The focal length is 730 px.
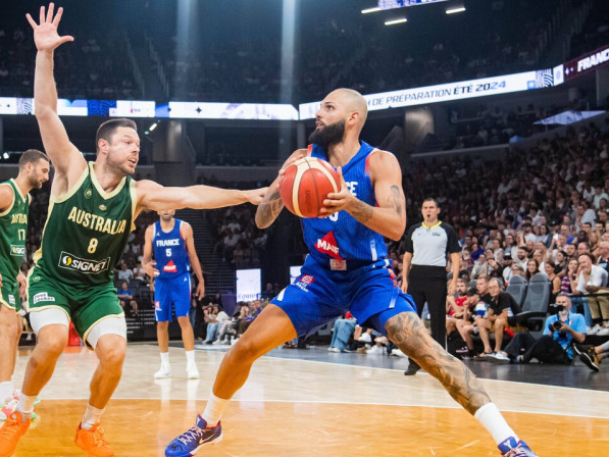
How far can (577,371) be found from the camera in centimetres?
937

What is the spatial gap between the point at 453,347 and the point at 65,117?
23366 mm

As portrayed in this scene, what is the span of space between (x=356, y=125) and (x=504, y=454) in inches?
78.3

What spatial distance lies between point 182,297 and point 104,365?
4780 mm

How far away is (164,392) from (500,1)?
2722cm

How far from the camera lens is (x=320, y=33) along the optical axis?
34.0 meters

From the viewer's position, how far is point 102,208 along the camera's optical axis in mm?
4458

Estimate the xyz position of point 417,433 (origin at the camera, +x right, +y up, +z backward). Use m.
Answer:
(0.78, -1.41, -5.05)

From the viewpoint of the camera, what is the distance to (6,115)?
29790 mm

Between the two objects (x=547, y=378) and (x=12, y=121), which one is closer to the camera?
(x=547, y=378)

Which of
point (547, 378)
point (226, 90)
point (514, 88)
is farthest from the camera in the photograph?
point (226, 90)

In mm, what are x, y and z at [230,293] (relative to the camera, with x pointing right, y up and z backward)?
(-2427, -2110, -23802)

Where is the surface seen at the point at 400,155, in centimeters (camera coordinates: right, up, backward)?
(393, 299, -3010)

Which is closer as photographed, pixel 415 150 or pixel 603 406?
pixel 603 406

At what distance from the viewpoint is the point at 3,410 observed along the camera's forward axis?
5834mm

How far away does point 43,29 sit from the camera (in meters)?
4.56

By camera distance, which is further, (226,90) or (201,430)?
(226,90)

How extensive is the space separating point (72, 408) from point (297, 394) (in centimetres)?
215

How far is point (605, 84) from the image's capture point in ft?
81.5

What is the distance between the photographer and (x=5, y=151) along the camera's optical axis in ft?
98.5

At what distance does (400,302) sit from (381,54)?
2921cm

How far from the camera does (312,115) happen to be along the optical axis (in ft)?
95.0

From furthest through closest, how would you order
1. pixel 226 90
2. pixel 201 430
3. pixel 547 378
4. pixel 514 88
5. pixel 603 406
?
pixel 226 90, pixel 514 88, pixel 547 378, pixel 603 406, pixel 201 430
